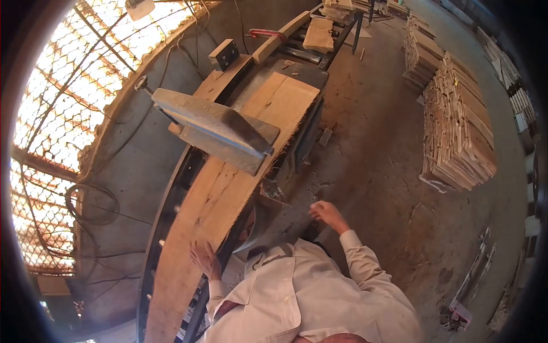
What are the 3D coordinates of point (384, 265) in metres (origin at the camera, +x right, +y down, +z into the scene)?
(1.030, 0.831, 1.332)

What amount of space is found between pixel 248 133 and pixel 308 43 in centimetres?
83.0

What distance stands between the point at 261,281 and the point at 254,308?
0.099 m

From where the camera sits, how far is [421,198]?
144.2 centimetres

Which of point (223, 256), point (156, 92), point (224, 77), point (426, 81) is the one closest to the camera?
point (156, 92)

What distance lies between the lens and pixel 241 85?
0.823 meters

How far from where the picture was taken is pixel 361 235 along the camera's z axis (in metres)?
1.488

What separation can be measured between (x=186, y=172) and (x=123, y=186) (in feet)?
2.032

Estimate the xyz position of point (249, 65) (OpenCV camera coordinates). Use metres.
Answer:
(-0.156, -0.608, 0.781)

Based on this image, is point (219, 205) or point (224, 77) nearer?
point (219, 205)

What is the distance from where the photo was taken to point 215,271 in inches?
20.67

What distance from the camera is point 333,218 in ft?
1.936

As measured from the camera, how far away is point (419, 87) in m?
1.597

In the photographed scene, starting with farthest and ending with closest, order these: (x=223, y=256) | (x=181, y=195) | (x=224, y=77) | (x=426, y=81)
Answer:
(x=426, y=81)
(x=224, y=77)
(x=181, y=195)
(x=223, y=256)

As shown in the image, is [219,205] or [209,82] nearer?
[219,205]

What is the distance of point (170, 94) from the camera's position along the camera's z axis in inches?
17.66

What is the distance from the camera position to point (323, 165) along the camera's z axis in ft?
5.360

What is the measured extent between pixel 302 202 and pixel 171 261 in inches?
45.46

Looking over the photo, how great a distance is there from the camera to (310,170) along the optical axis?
1651 mm

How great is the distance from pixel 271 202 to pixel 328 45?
1228mm

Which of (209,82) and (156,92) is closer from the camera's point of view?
(156,92)

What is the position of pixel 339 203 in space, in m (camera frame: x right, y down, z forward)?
(0.562, 0.214, 1.548)

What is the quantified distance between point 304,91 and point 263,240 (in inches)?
48.31
